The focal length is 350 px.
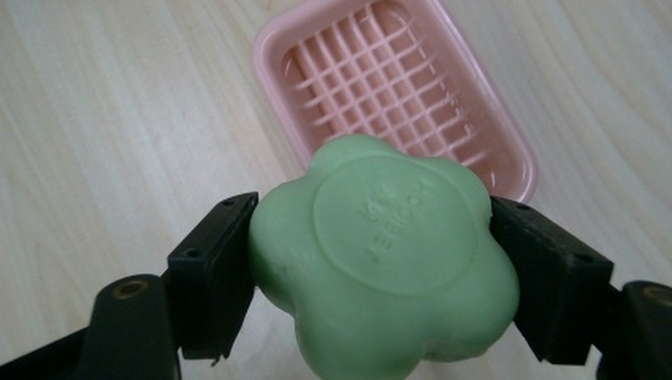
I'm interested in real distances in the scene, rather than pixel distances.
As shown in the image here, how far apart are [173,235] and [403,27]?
0.506ft

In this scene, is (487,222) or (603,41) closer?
(487,222)

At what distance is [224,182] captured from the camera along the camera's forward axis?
0.596 feet

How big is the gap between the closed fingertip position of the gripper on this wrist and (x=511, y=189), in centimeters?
7.0

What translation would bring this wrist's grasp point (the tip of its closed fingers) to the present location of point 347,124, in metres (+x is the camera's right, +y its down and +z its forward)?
(-0.003, -0.038, 0.053)

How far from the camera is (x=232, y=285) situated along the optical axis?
0.246ft

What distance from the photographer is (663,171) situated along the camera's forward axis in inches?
6.48

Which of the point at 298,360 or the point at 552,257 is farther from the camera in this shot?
the point at 298,360

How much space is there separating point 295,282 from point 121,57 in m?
0.19

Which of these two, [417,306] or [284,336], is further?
[284,336]

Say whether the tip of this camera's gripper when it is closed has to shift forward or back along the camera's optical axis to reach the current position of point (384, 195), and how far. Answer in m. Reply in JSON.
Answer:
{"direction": "back", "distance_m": 0.038}

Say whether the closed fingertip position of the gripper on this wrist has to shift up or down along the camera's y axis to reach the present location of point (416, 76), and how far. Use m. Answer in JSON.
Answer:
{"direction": "up", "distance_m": 0.060}

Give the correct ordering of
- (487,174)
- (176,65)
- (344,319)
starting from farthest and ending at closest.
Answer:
1. (176,65)
2. (487,174)
3. (344,319)

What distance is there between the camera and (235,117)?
0.18 metres

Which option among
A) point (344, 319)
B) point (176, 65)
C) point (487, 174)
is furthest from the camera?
point (176, 65)

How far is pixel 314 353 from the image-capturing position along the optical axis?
0.07 meters

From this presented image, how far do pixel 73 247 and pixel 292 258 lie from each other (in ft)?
0.58

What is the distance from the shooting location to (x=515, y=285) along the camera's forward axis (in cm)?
7.5

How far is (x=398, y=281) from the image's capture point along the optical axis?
2.70 inches

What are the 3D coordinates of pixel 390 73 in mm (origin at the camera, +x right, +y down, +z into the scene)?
(26, -55, 163)

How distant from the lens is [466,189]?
3.19 inches

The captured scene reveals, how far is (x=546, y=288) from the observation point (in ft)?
0.23

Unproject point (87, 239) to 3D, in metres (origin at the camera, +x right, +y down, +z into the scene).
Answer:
(-0.134, 0.027, 0.185)

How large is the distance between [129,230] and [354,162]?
0.519 feet

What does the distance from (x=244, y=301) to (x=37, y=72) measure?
0.684 feet

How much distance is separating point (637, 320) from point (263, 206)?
0.07 meters

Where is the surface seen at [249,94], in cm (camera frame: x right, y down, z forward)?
(-4.6, -5.1, 18.4)
